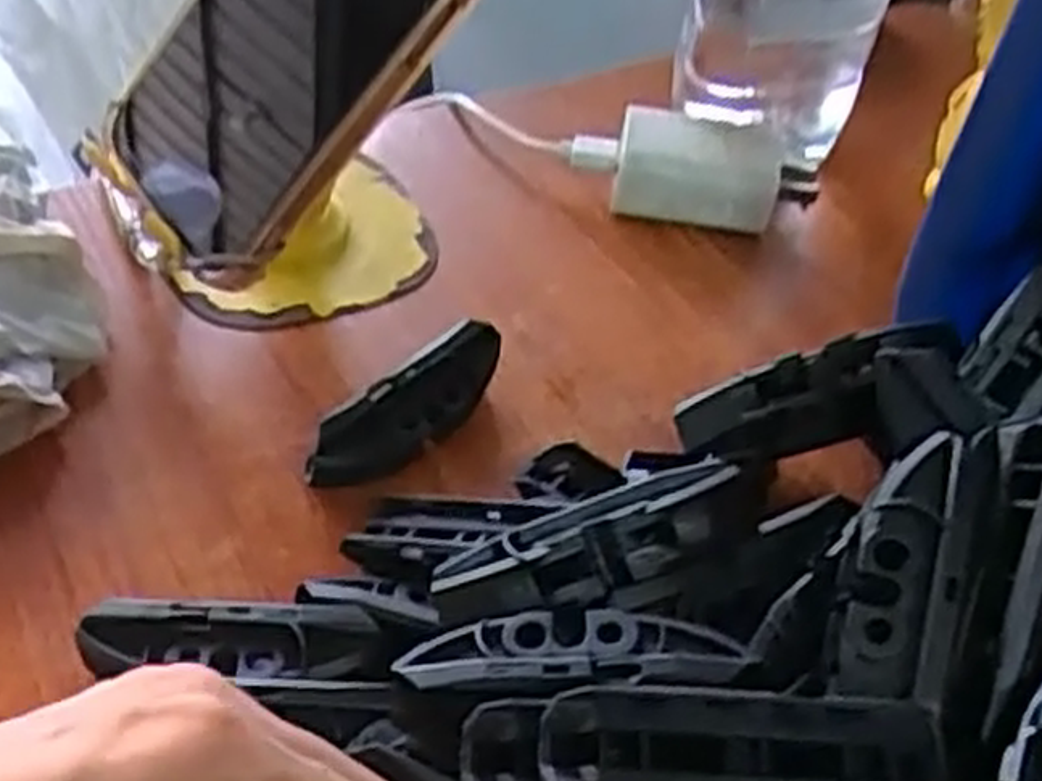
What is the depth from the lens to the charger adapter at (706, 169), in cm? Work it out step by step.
Edge pixels: (617, 157), (781, 181)
Physical size across the line of sight ≈ 5.8 cm
Apparent size = √((781 - 617)² + (181 - 157)²) = 166 px
Focal length ≈ 1240 px
Distance from the camera = focal length · physical size / apparent size = 1240 · 5.8 / 166 = 43.3 cm
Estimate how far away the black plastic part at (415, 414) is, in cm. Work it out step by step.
Edge pixels: (305, 479), (500, 345)
Physical size across the line of sight ≈ 6.7 cm
Apparent size = √((500 - 305)² + (479 - 345)²) = 237 px
Distance from the camera = focal length · physical size / apparent size = 1240 · 6.7 / 237 = 35.1 cm
